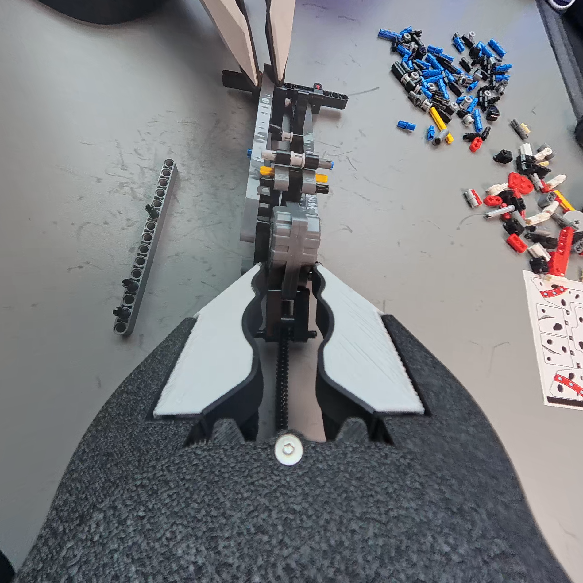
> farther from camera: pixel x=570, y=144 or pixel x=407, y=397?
pixel x=570, y=144
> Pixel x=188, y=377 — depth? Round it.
roughly 7 centimeters
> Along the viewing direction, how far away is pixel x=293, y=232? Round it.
roughly 12 centimeters
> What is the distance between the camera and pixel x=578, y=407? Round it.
roughly 19 centimeters
